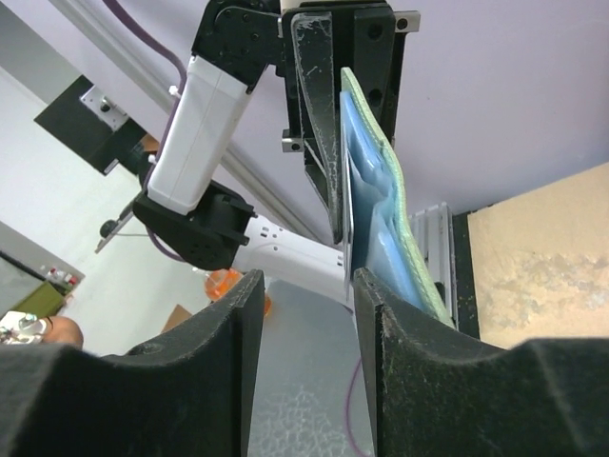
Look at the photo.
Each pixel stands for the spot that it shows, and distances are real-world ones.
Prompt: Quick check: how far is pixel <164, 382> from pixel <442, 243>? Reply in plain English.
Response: The segment joining pixel <164, 382> and pixel <442, 243> has a length of 69.7 centimeters.

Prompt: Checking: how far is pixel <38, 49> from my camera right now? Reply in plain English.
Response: Seen from the camera, pixel <38, 49> lies at a depth of 250.1 centimeters.

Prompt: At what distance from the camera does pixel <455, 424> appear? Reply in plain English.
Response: The camera sees pixel <455, 424> at a depth of 5.3 centimeters.

